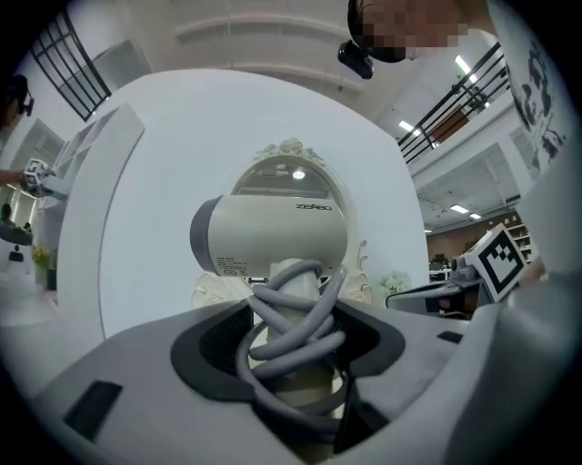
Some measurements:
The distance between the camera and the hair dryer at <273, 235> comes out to 10.4 cm.
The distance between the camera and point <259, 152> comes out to 51.1 cm.
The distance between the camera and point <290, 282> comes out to 10.0 cm.
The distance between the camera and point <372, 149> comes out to 73.6 cm.
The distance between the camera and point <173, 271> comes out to 39.8 cm.
